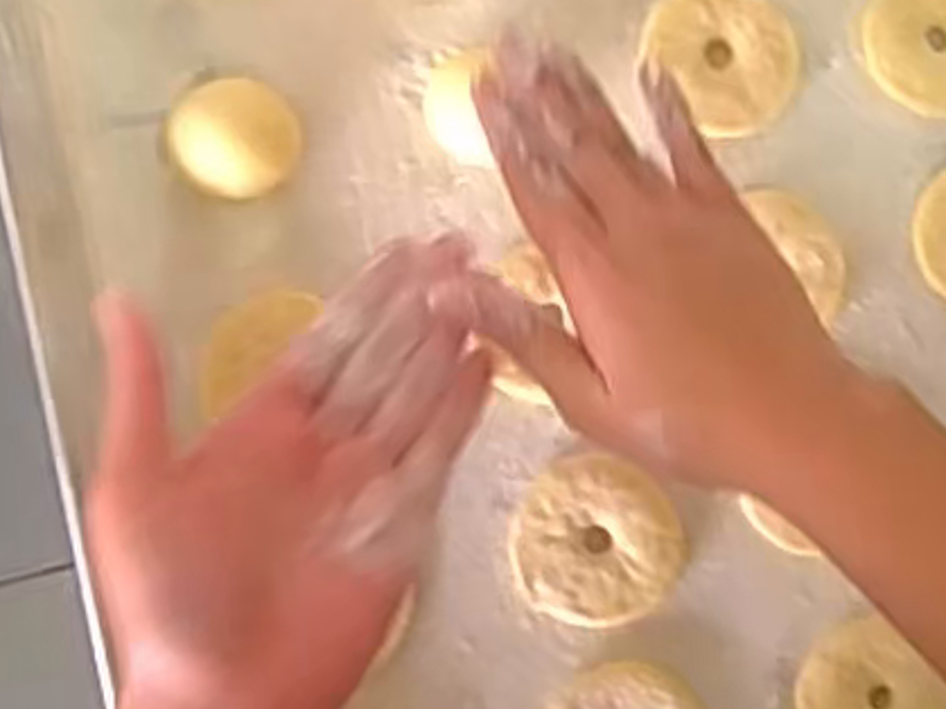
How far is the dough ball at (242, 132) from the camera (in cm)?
49.5
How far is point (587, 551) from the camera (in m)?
0.50
